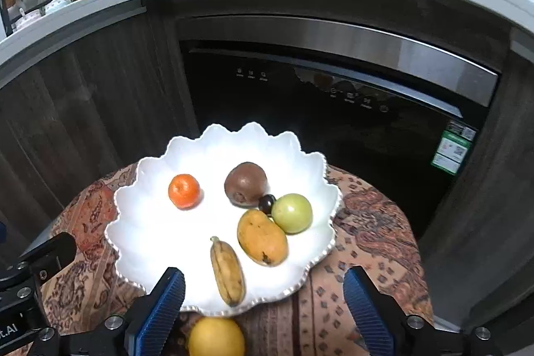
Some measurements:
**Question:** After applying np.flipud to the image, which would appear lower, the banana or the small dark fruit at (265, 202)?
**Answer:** the small dark fruit

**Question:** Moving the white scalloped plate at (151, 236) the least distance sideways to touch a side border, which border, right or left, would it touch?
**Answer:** left

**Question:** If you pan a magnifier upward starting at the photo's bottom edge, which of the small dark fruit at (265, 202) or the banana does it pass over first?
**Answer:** the banana

